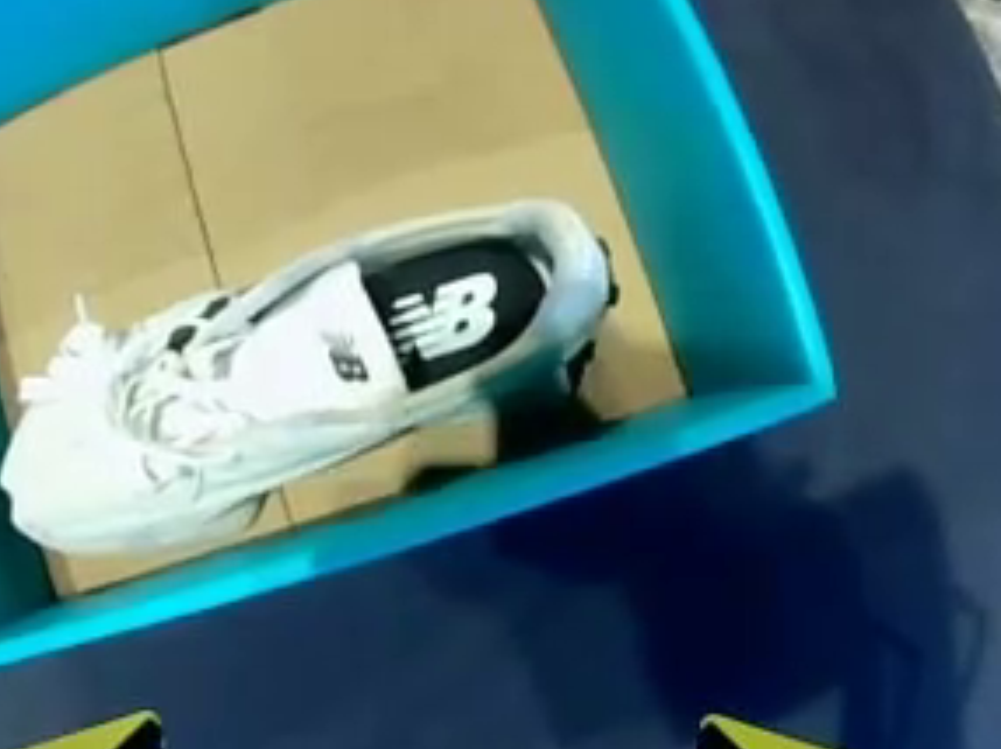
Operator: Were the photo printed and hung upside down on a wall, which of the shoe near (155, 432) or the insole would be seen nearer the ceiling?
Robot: The shoe
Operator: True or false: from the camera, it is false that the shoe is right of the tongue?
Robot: True
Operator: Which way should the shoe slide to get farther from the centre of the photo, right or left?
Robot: Left
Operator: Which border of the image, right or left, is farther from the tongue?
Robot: Right
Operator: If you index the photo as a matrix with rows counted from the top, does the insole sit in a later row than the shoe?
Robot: No
